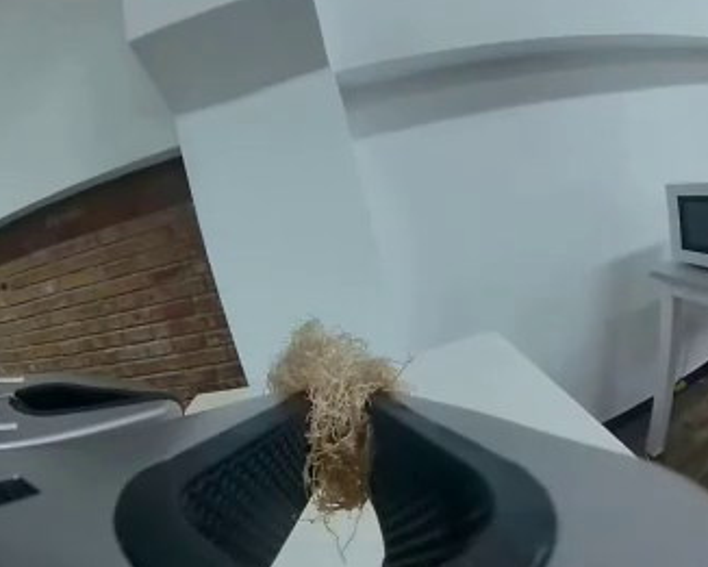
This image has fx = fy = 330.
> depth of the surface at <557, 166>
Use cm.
88.1
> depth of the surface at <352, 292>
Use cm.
77.3
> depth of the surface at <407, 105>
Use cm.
82.5
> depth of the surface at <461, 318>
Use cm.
98.2
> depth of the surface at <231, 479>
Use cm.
7.1
